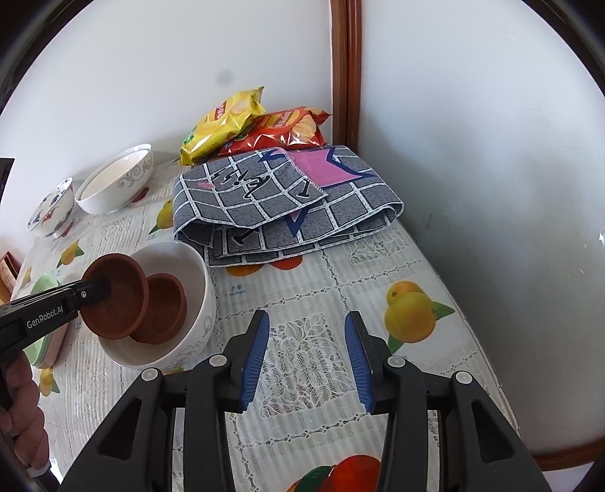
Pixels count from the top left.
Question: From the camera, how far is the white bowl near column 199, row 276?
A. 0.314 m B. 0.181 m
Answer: B

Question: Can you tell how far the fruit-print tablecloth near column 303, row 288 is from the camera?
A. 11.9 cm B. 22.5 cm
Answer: B

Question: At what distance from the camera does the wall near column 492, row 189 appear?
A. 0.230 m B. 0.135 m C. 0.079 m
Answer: A

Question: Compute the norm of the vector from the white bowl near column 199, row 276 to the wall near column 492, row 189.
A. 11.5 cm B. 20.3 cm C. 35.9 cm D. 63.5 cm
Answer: C

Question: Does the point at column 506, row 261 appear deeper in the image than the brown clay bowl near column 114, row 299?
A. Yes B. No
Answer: A

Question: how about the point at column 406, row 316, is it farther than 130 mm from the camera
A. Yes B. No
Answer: A

